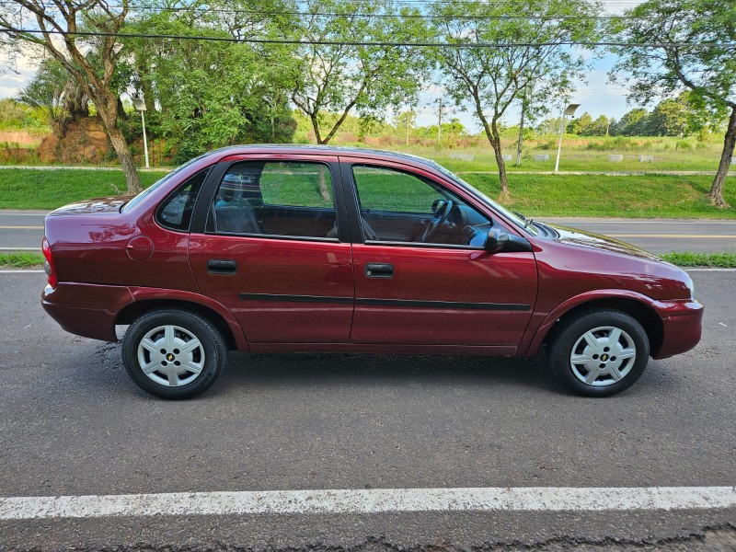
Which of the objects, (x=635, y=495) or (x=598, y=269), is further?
(x=598, y=269)

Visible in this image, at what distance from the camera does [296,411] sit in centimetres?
334

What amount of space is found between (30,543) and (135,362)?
1372mm

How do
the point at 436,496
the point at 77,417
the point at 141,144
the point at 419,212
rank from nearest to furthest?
the point at 436,496, the point at 77,417, the point at 419,212, the point at 141,144

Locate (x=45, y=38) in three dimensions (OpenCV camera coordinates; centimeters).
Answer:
(-1016, -749, 1575)

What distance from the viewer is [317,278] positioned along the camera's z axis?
11.1 ft

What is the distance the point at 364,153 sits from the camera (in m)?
3.60

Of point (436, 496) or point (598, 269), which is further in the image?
point (598, 269)

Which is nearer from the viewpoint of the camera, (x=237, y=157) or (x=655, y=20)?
(x=237, y=157)

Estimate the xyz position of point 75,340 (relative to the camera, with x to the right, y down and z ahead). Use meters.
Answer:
(-2.66, 0.59, 4.55)

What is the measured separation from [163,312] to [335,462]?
5.12 feet

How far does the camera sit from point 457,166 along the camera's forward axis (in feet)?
95.0

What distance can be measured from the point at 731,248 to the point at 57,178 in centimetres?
2559

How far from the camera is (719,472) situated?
275cm

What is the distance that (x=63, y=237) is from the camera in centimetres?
336

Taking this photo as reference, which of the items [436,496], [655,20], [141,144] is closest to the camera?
[436,496]

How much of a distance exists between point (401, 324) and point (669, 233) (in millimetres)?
13884

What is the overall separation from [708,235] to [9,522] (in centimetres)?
1642

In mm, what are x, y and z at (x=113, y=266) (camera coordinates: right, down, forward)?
(-1702, -65, 3346)

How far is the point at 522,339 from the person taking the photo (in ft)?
11.6

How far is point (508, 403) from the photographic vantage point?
350cm

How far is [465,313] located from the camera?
3.47 metres

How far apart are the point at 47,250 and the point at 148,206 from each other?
29.6 inches
